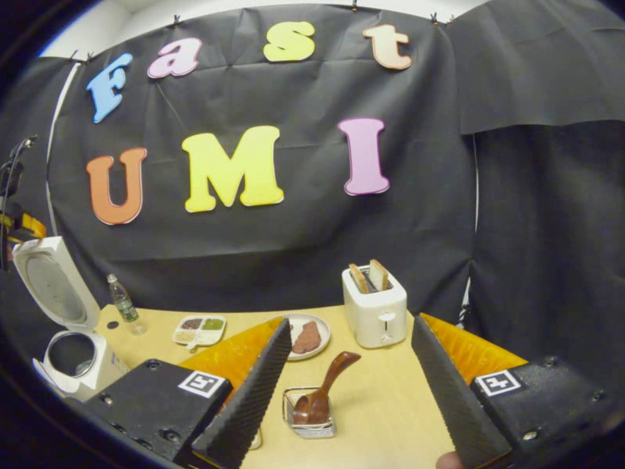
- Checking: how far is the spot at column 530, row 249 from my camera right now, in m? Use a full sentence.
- From the lens, the spot at column 530, row 249 is about 0.597 metres away.
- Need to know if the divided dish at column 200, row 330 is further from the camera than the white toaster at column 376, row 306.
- yes
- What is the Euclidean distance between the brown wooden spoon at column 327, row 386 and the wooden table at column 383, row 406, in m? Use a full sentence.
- Between the brown wooden spoon at column 327, row 386 and the wooden table at column 383, row 406, the distance is 0.146 metres.
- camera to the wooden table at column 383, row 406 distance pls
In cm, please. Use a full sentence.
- The depth of the wooden table at column 383, row 406 is 35.5 centimetres.
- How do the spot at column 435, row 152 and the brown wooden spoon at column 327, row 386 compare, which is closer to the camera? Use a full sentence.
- Comparing the spot at column 435, row 152 and the brown wooden spoon at column 327, row 386, the smaller distance from the camera belongs to the brown wooden spoon at column 327, row 386.
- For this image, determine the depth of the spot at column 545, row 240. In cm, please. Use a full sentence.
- Along the camera's viewing axis, the spot at column 545, row 240 is 53.1 centimetres out.
